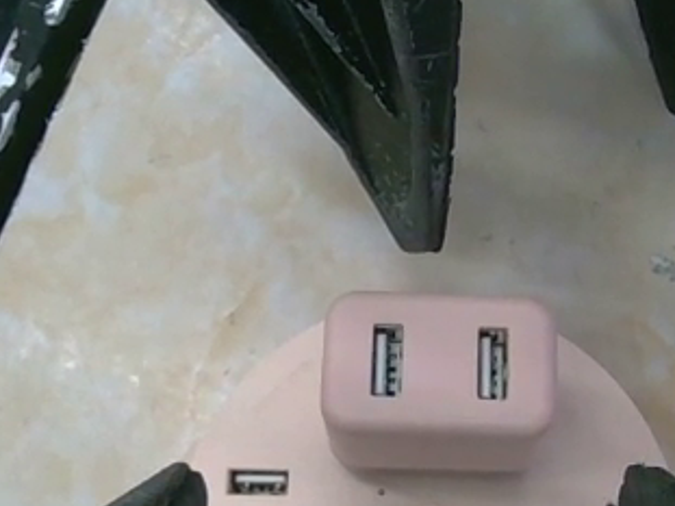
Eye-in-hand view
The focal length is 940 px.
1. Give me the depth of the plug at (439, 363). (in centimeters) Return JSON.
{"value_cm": 15.9}
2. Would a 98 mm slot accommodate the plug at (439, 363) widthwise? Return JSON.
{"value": true}
